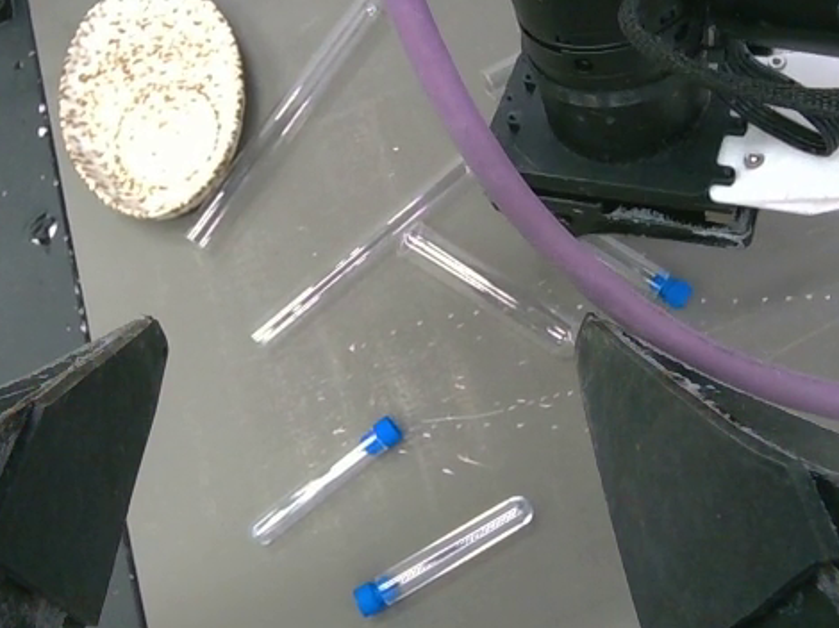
Q1. In pixel coordinates, is x of the round speckled disc minus x of the blue-capped vial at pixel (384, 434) negative or positive?
A1. Negative

Q2. Is the round speckled disc lost if only the right half of the frame is kept?
A2. Yes

